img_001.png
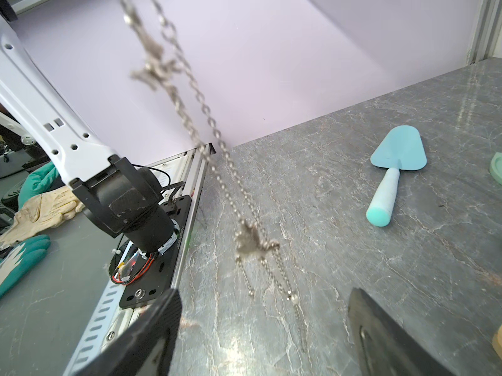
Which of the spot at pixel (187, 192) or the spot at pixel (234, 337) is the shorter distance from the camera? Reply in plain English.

That would be the spot at pixel (234, 337).

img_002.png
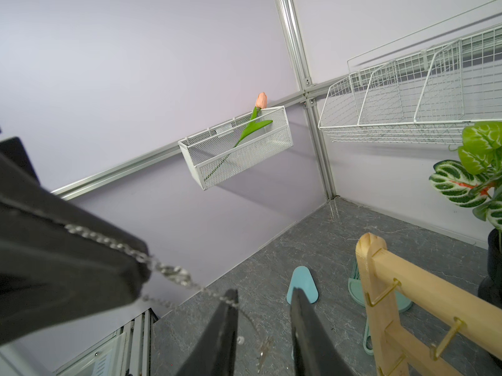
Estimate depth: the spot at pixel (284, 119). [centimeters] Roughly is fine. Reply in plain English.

About 55 centimetres from the camera.

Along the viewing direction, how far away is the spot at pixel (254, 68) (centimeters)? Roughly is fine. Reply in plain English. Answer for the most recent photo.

64 centimetres from the camera.

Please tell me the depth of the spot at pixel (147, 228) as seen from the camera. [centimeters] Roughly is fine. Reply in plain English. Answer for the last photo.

60 centimetres, roughly.

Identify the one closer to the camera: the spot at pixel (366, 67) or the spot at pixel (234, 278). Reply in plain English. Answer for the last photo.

The spot at pixel (366, 67) sits closer.

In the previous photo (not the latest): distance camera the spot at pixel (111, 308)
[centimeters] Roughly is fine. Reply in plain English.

The spot at pixel (111, 308) sits about 31 centimetres away.

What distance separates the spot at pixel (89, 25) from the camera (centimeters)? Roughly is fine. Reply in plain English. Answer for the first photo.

Estimated at 44 centimetres.

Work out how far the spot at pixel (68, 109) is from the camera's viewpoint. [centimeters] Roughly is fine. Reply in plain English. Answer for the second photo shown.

49 centimetres.

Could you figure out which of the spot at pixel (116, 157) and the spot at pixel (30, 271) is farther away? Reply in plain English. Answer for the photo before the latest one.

the spot at pixel (30, 271)

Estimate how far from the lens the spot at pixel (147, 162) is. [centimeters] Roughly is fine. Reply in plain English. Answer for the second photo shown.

Looks like 56 centimetres.

